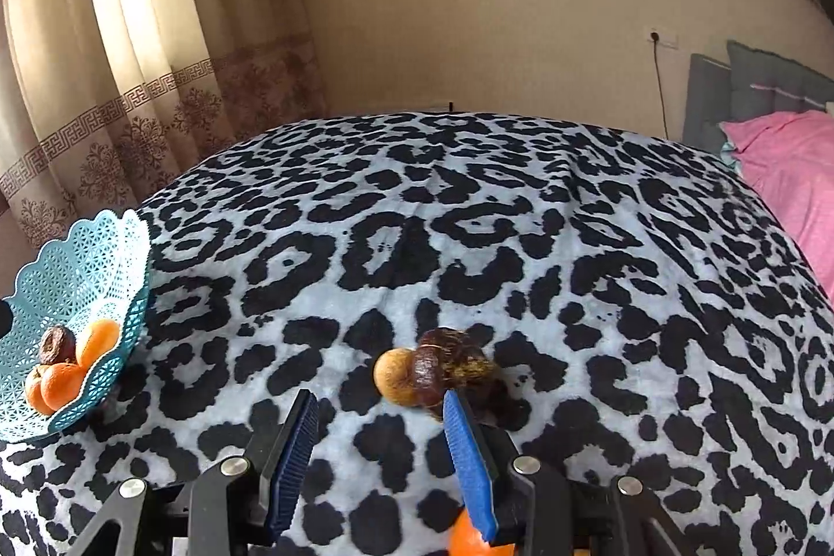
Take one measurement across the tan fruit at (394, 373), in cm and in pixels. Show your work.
Physical span ≈ 2.5 cm
Edge pixels: (391, 350), (400, 405)
Span in the image = √((400 - 391)² + (405 - 350)²) = 56 px
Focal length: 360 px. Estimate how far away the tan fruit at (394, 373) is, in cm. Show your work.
Depth = focal length · physical span / span in the image = 360 · 2.5 / 56 = 16.1 cm
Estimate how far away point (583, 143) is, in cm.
31.6
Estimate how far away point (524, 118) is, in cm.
36.7
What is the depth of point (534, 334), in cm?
17.5
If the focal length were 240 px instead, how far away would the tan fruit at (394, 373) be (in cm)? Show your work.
Depth = focal length · physical span / span in the image = 240 · 2.5 / 56 = 10.7 cm
